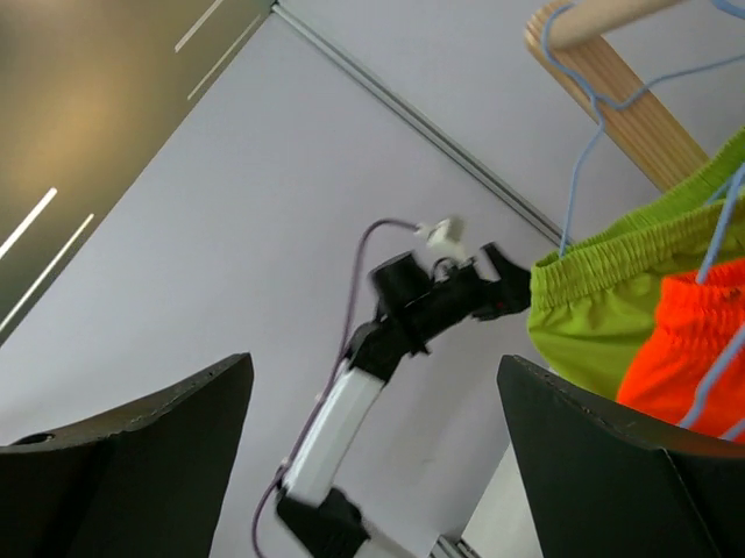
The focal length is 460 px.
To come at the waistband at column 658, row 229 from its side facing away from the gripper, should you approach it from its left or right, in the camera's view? right
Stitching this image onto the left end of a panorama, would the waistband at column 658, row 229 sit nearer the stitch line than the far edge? yes
